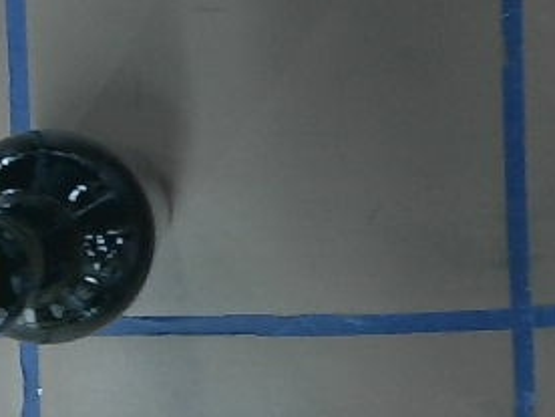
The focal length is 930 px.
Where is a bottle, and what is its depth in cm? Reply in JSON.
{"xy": [41, 246], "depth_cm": 24.5}
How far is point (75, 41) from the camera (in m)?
0.461
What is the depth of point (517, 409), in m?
0.455
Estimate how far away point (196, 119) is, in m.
0.459
